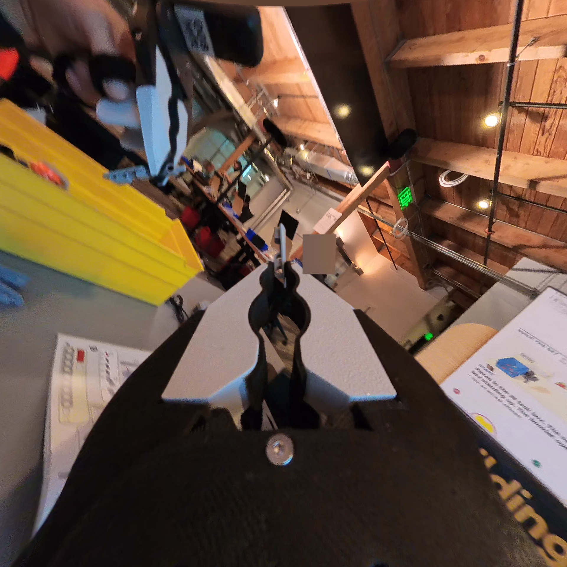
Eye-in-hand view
farther of the thin bar seen at [282, 245] and the spot at [135, 321] = spot at [135, 321]
viewer distance to the spot at [343, 93] (millimeters) = 2625
the spot at [208, 375] depth value (millimeters) = 70
viewer distance to the spot at [103, 564] (millimeters) = 37
camera-to-spot at [353, 353] distance (millimeters) = 77
